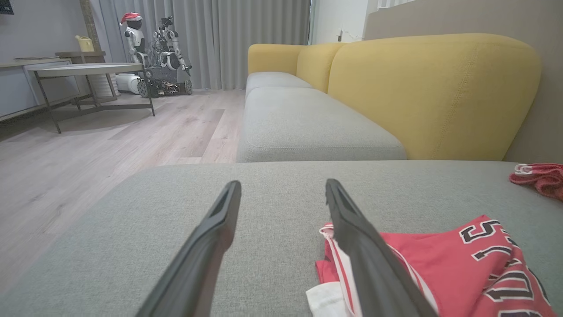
Operator: I'd like to know the distance between the point at (x=487, y=102) and the garment near (x=462, y=268). Report lengths in centimetres.
Robot: About 63.8 cm
Operator: i need the depth for the garment near (x=462, y=268)
Report lengths in centimetres.
Robot: About 19.7 cm
Operator: What's the straight distance from the point at (x=107, y=143) over to the point at (x=102, y=250) (centimetres)?
Robot: About 155.6 cm
Operator: Out of the point at (x=373, y=95) and the point at (x=170, y=64), which is closer in?
Robot: The point at (x=373, y=95)
Operator: distance from camera to the point at (x=102, y=250) (centimetres)?
Robot: About 25.6 cm
Operator: Looking at this photo, what's the depth of the point at (x=388, y=19) (centimetres)?
Robot: About 136.9 cm
Operator: Distance of the point at (x=107, y=143) from the lens (centimetres)?
Robot: About 143.8 cm
Operator: How far does the point at (x=373, y=95) sit from the point at (x=170, y=64) (centimetres)?
Robot: About 296.3 cm
